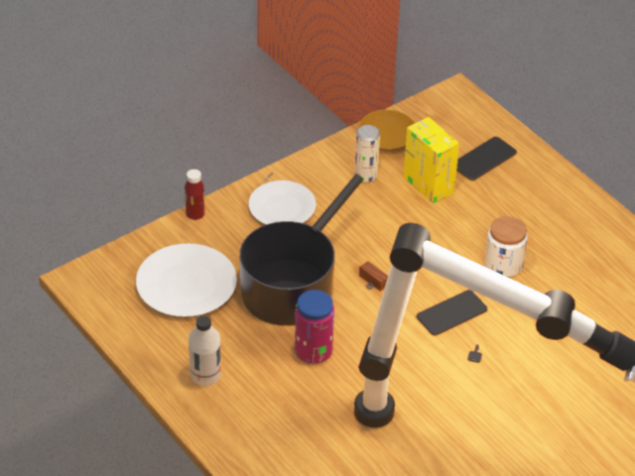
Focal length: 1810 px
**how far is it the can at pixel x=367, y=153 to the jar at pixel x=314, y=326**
Around 0.56 m, point to point.

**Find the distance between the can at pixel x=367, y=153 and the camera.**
Estimated at 4.03 m.

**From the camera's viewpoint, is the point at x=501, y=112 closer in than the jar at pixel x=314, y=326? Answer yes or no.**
no

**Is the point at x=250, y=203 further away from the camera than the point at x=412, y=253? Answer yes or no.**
yes

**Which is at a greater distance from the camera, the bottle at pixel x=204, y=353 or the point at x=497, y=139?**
That's the point at x=497, y=139.

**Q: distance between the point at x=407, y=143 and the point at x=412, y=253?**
Around 0.84 m.

